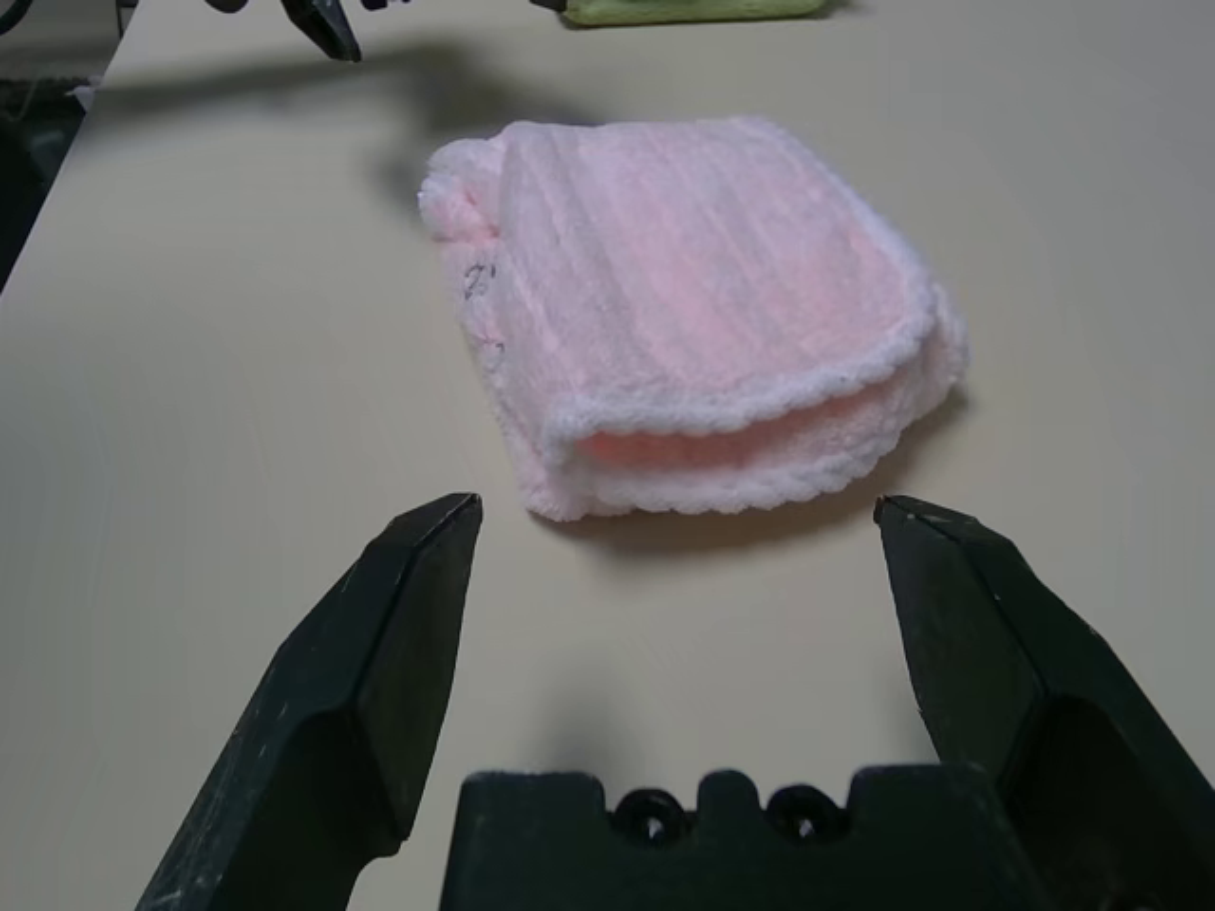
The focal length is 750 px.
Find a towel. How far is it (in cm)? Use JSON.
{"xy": [703, 331], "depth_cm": 19.5}
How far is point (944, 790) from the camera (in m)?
0.065
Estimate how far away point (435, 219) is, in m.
0.255
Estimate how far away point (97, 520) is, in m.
0.197
